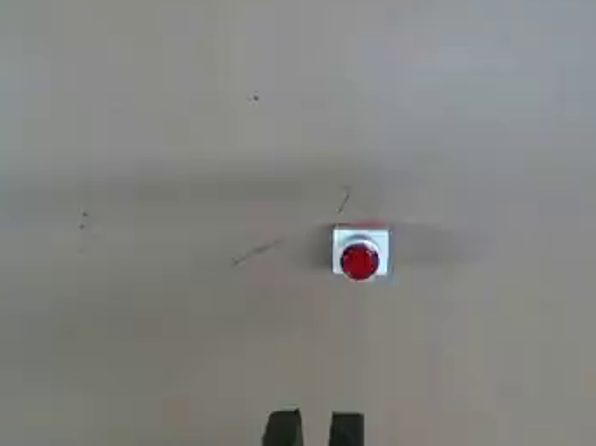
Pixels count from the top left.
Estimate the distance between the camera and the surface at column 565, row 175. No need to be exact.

I'd estimate 475 mm.

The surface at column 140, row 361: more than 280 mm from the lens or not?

Yep.

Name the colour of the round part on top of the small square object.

Red

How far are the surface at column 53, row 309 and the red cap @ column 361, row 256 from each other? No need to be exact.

Roughly 255 mm in a straight line.

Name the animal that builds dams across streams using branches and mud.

Beavers build dams across streams using branches and mud.

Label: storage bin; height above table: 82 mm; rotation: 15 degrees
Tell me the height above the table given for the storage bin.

82 mm

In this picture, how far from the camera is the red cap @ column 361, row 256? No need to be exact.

Somewhere near 426 mm.

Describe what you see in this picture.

A small square object with a round top sits on a plain, lightly marked surface, with two dark gripper fingertips at the bottom edge.

